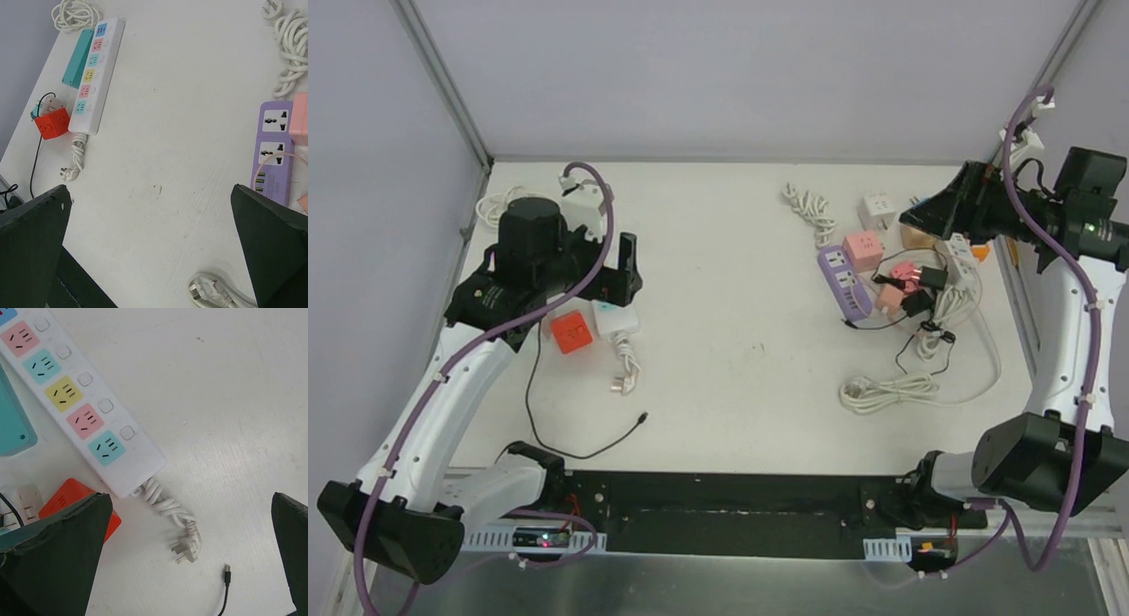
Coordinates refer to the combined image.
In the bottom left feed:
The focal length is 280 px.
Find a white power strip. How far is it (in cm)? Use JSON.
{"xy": [64, 398], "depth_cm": 34.0}
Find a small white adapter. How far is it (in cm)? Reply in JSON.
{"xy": [29, 499], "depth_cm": 33.1}
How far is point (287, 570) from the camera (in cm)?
12.4
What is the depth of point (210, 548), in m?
0.385
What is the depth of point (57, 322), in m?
0.345
